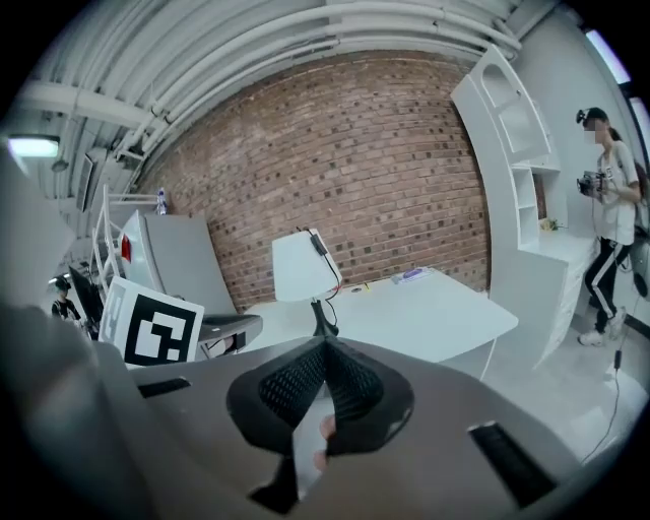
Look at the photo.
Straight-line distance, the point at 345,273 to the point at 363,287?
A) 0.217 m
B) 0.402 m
A

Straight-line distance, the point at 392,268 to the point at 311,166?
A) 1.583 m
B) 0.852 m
B

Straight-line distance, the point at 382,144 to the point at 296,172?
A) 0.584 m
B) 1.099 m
A

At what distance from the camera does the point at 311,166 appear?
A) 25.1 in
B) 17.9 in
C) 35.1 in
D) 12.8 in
C

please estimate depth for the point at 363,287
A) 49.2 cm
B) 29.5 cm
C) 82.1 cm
C

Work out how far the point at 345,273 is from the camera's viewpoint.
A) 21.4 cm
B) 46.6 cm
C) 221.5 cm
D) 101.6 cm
D

